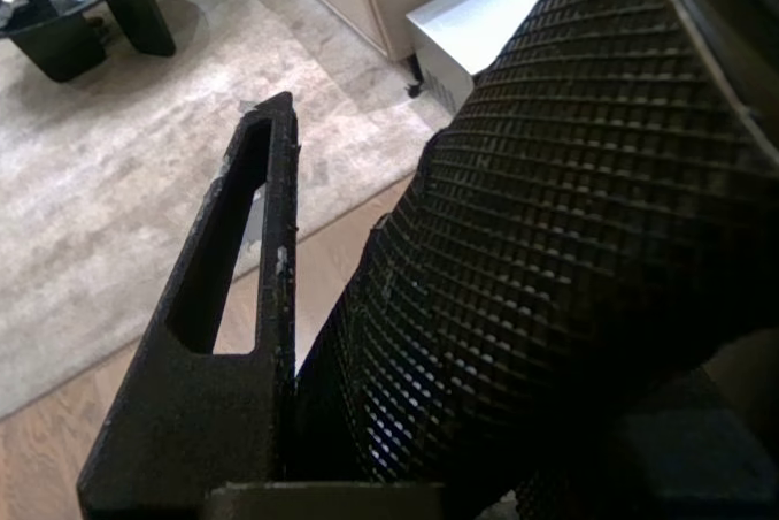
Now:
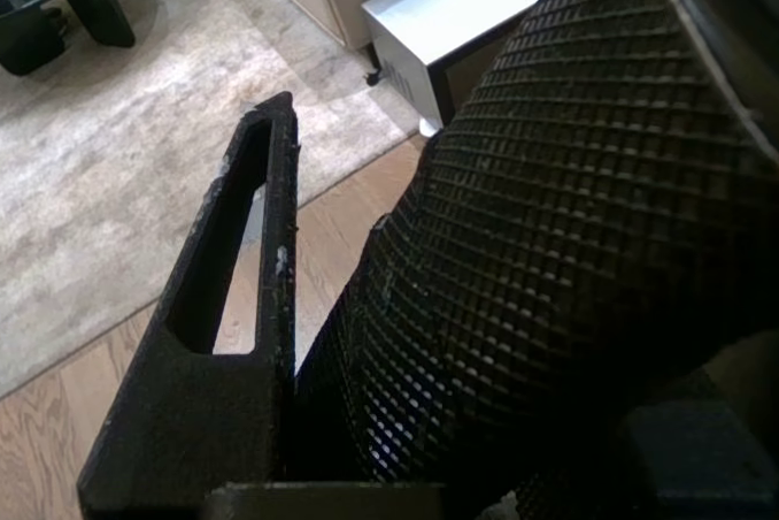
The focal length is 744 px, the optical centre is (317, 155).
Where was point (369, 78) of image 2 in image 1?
[410, 90]
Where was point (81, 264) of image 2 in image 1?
[117, 268]
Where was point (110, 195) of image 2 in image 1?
[148, 200]
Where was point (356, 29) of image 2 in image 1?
[400, 39]
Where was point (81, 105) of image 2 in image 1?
[120, 112]
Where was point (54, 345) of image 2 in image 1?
[89, 349]
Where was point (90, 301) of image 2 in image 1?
[126, 306]
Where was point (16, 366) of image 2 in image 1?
[51, 368]
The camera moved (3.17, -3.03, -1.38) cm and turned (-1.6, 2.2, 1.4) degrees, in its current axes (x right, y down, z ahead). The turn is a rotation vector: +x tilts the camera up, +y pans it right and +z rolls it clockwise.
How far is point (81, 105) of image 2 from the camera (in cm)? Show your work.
Same point in image 1: (120, 112)
Lens distortion: small
Corrected for the turn = (120, 112) rotated by (1.6, -2.2, -1.4) degrees = (87, 96)
Shift in y = 96 − 105 = -9 px, too small to triangulate
Depth by eye ≈ 273.6 cm
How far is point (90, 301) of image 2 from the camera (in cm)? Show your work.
Same point in image 1: (126, 306)
Lens distortion: small
Corrected for the turn = (126, 306) rotated by (1.6, -2.2, -1.4) degrees = (100, 291)
Shift in x = 100 − 90 = 10 px
Pixels from centre = 100 − 317 = -217 px
Depth = (focal length × move right − pixels from centre × move ahead) ÷ shift = (744 × 3.17 − (-217) × (-1.38)) ÷ 10 = (2358.48 − 299.46) ÷ 10 = 2059.02 ÷ 10 = 205.9 cm
